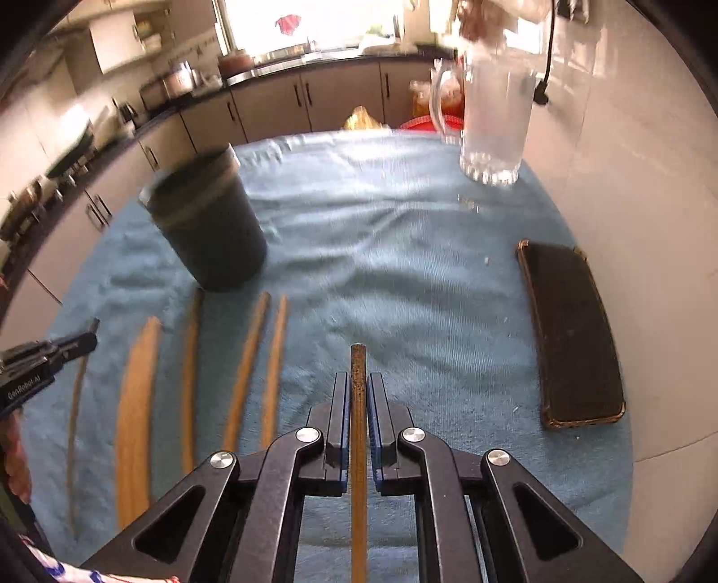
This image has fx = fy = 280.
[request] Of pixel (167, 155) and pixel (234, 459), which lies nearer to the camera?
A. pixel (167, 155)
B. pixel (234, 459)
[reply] B
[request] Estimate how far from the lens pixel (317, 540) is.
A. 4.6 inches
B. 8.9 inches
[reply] A
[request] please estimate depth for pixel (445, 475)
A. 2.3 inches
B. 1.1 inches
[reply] A
